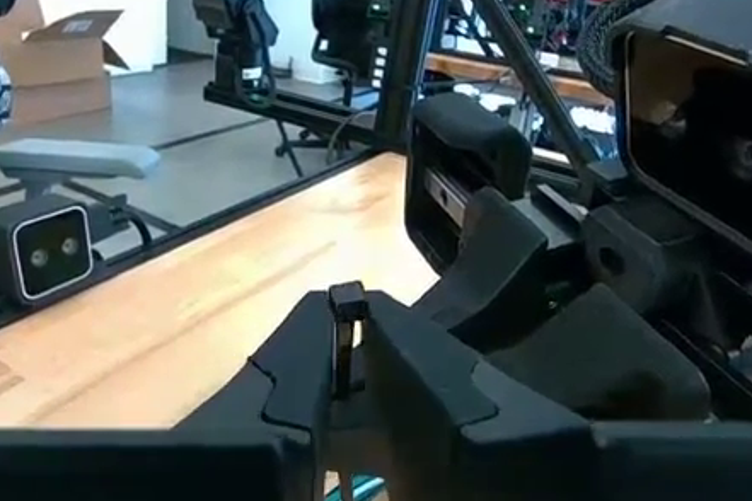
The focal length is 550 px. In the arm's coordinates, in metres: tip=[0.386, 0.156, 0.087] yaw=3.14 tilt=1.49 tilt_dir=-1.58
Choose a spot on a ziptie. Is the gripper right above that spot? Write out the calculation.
Ziptie: at (347, 304)
Going straight down, the gripper lands: below the image
Gap right in the image ~ -0.004 m
Gap up in the image ~ -0.006 m, after correcting for the viewing angle (in raw pixels, the point is above the landing spot)
Image right, in the arm's axes = (cos(yaw), sin(yaw)) = (cos(3.14), sin(3.14)) = (-1.000, 0.002)
Image up, in the arm's axes = (-sin(yaw), cos(yaw)) = (-0.002, -1.000)
Move = gap right * image right + gap up * image up = -0.004 * (-1.000, 0.002) + (-0.006) * (-0.002, -1.000) = (0.004, 0.006) m
Goal = tip + move = (0.386, 0.156) + (0.004, 0.006) = (0.390, 0.162) m
Distance to move = sqrt(0.004**2 + 0.006**2) = 0.007 m
Lined up (within 0.02 m)? 0.007 < 0.02, so yes
